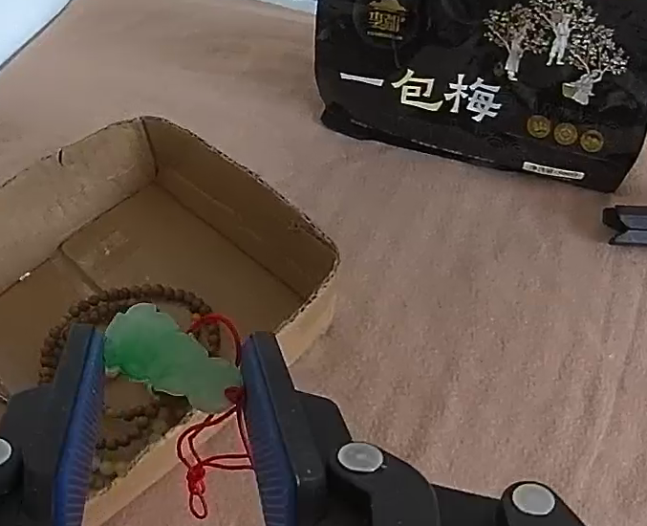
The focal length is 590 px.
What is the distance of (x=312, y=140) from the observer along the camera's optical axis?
0.422 meters

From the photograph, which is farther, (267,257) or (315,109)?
(315,109)

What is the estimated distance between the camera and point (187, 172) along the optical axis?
13.73 inches

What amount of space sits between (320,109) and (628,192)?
24.8cm

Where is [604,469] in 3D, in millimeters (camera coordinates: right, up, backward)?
(160, -114, -285)

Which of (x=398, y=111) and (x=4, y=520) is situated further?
(x=398, y=111)

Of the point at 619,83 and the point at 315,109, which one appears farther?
the point at 315,109

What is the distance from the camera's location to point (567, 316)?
13.42 inches

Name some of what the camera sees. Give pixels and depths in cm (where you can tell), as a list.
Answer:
- tan blanket (543, 434): 29.7 cm
- black snack bag (495, 90): 36.8 cm
- red cord (208, 453)
- box (256, 195): 31.3 cm
- green jade pendant (170, 358): 12.3 cm

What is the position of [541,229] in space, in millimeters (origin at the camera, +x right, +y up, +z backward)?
(149, 19, -381)

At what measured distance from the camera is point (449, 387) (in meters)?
0.313

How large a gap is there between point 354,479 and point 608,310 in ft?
1.042

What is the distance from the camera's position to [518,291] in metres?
0.350

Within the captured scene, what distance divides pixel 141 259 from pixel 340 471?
0.927ft

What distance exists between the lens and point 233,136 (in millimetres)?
420

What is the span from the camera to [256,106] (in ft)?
1.441

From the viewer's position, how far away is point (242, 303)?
0.330m
